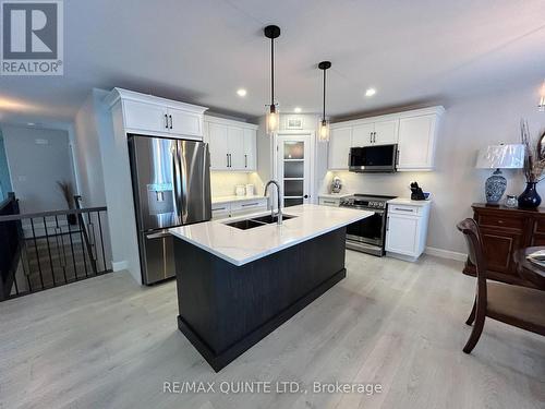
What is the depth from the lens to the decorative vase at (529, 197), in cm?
282.6
